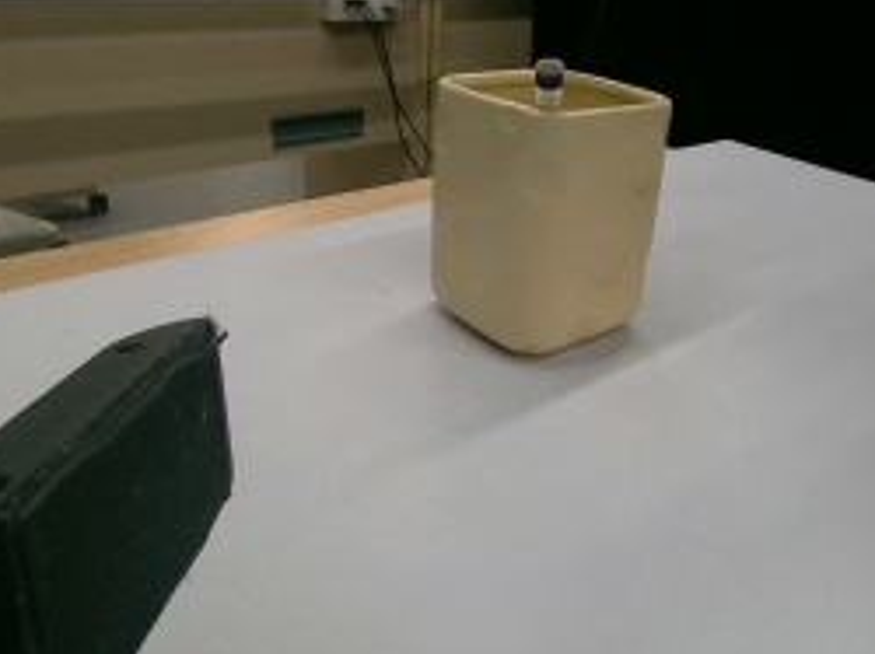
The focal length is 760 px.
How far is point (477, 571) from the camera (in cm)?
22.3
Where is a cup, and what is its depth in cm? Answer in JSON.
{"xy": [551, 211], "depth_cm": 29.6}
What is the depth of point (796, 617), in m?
0.21
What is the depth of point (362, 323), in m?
0.35
